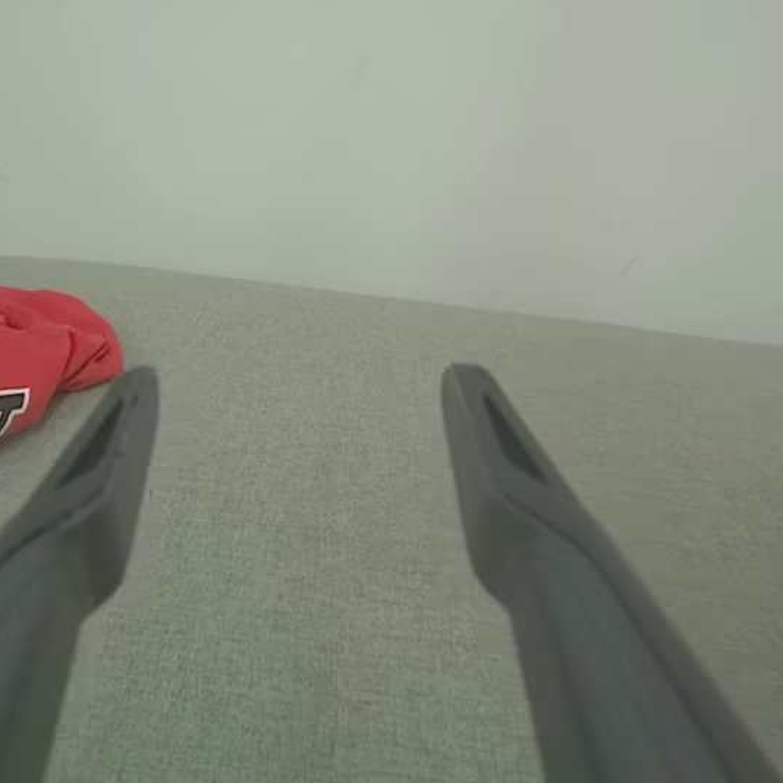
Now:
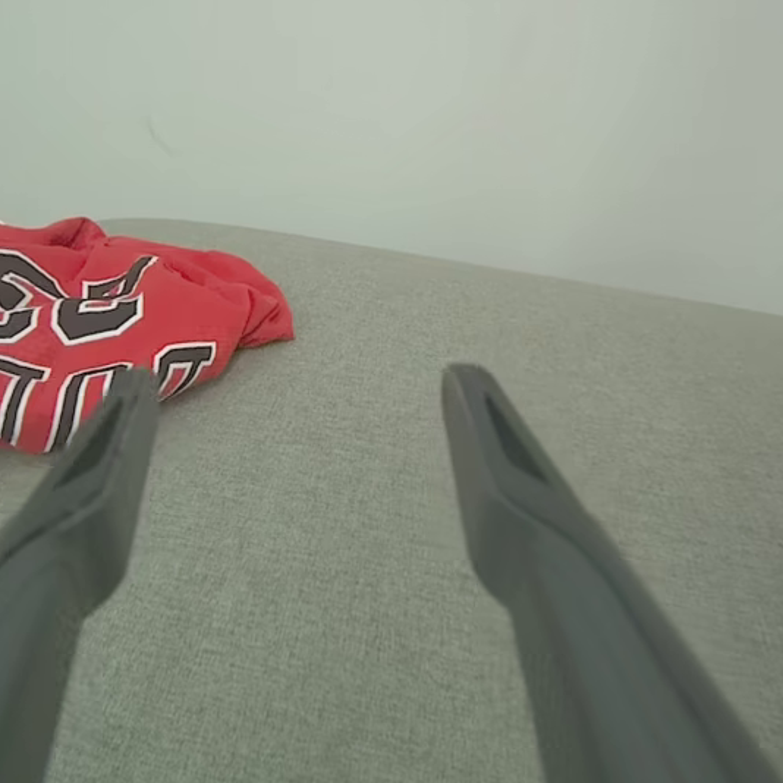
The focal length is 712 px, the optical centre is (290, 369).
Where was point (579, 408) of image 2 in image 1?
[405, 429]
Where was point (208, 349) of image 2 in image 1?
[21, 396]
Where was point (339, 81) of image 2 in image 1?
[183, 112]
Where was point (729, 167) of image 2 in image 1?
[556, 188]
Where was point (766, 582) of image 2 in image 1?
hidden
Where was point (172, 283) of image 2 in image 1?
out of view
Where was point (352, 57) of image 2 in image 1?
[194, 89]
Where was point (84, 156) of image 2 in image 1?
out of view
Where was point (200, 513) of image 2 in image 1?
hidden
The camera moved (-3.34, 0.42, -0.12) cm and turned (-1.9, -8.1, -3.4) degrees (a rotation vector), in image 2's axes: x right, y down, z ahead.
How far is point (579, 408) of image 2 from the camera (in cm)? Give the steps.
In image 1: (405, 429)
Lens distortion: small
Without the rotation = (405, 429) rotated by (1.9, 8.1, 3.4) degrees = (508, 417)
Disparity in x = 508 - 579 = -71 px
Pixels from centre = 508 - 290 = 218 px
Depth = (focal length * move right - pixels from centre * move ahead) / disparity = (712 * (-3.34) - 218 * (-0.12)) / (-71) = (-2378.08 - (-26.16)) / (-71) = -2351.92 / (-71) = 33.1 cm
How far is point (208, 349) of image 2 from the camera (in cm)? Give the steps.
In image 1: (21, 396)
Lens distortion: small
Without the rotation = (21, 396) rotated by (1.9, 8.1, 3.4) degrees = (131, 359)
Disparity in x = 131 - 208 = -77 px
Pixels from centre = 131 - 290 = -159 px
Depth = (focal length * move right - pixels from centre * move ahead) / disparity = (712 * (-3.34) - (-159) * (-0.12)) / (-77) = (-2378.08 - 19.08) / (-77) = -2397.16 / (-77) = 31.1 cm
